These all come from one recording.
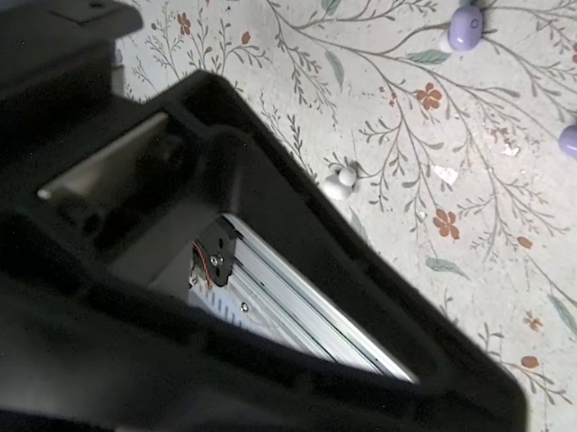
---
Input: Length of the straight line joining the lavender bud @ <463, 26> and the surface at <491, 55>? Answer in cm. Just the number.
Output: 2.2
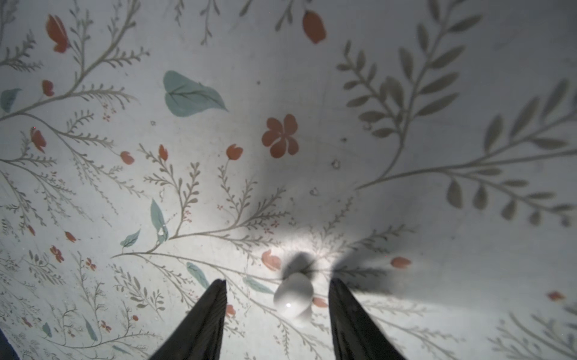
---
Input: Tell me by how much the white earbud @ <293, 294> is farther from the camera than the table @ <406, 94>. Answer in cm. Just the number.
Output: 2.6
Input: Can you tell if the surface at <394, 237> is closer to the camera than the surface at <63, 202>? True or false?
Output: True.
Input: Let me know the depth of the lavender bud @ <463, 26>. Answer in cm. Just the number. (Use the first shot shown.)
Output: 27.5
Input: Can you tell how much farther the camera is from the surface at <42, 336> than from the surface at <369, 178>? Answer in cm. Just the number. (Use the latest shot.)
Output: 19.6
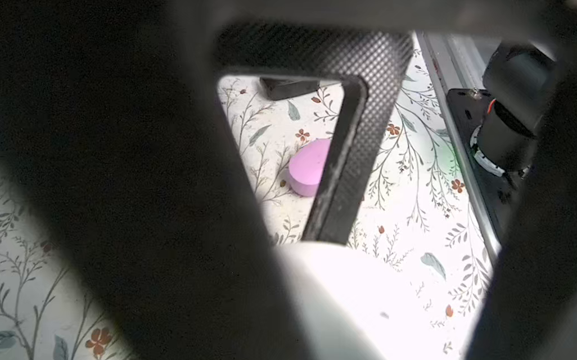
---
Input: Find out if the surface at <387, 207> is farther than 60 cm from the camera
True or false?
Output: False.
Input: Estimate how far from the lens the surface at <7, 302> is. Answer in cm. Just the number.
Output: 32.7
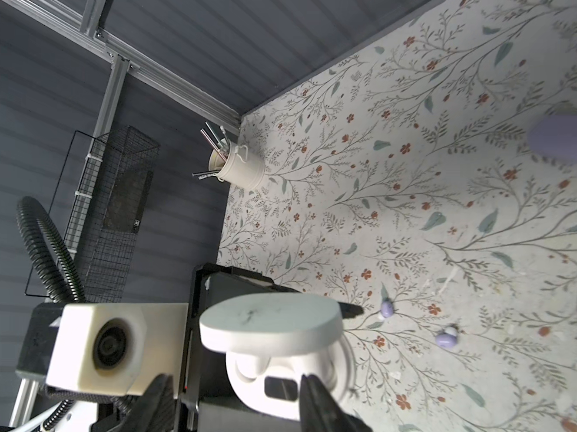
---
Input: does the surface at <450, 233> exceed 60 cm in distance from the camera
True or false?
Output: False.
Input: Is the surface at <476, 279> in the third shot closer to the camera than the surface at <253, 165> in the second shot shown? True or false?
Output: False.
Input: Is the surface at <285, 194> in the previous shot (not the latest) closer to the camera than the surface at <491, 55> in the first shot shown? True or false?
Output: False.
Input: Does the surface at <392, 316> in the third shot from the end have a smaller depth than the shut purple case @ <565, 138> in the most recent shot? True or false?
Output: True.
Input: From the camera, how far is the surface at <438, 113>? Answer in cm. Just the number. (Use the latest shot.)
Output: 49.8
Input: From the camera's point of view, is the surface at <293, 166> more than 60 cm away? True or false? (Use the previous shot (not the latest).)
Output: False.
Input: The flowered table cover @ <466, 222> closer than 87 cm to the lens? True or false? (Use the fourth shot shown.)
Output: True.
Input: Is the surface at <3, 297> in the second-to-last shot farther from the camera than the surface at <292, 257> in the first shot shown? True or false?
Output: True.
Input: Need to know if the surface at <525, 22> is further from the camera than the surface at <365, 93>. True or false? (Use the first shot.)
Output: False.
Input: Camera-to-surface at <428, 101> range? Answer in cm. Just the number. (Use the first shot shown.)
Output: 31.9
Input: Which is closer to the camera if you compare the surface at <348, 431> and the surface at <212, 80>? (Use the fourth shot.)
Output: surface at <348, 431>
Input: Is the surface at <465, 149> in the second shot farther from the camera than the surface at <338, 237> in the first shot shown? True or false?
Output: False.
